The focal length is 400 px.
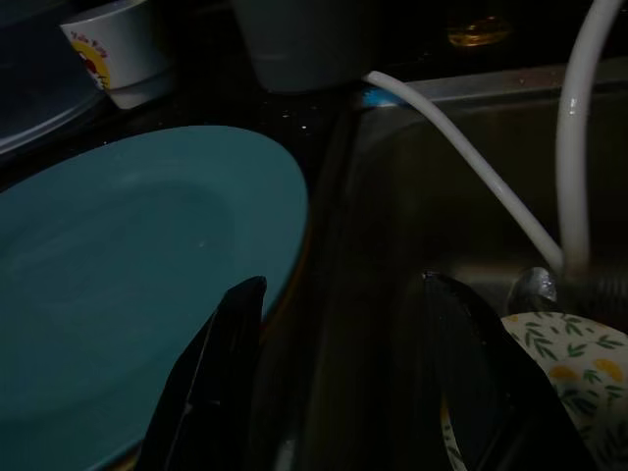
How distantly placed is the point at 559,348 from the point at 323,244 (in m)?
0.225

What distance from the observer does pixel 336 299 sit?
0.204 m

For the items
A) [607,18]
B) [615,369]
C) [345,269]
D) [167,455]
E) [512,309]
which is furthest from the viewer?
[512,309]

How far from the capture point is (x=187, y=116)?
33.4cm

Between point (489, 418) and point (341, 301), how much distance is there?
0.462 feet

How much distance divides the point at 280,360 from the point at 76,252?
12.8 cm

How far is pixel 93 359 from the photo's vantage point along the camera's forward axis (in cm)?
14.6

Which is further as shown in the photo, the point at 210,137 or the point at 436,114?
the point at 436,114

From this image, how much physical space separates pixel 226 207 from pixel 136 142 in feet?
0.364

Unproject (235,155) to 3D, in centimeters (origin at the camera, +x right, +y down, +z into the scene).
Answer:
(-4.2, -4.0, 21.3)

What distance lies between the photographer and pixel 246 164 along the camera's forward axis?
8.05 inches

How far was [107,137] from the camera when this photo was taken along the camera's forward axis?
1.118ft

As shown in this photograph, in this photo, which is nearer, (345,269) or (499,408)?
(499,408)

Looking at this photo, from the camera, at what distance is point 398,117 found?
12.21 inches

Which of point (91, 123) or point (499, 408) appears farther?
point (91, 123)

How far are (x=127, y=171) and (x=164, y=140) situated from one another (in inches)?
1.19

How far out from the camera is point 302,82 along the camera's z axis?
31.1cm

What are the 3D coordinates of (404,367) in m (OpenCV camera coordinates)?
(0.078, 0.117, 0.335)

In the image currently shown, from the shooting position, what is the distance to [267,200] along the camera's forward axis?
18.0cm

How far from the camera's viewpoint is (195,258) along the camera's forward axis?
0.177m

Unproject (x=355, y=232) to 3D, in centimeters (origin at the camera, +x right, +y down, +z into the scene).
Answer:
(2.8, 0.2, 25.8)

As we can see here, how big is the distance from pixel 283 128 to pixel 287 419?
0.195 metres

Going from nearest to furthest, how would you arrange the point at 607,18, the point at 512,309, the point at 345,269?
1. the point at 607,18
2. the point at 345,269
3. the point at 512,309
